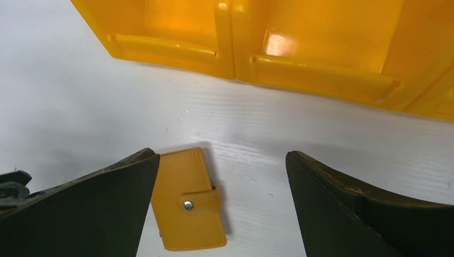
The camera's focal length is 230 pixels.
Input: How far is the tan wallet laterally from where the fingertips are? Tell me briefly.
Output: For the tan wallet: 3.8 cm to the left.
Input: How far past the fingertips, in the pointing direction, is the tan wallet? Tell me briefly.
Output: 1.2 cm or so.
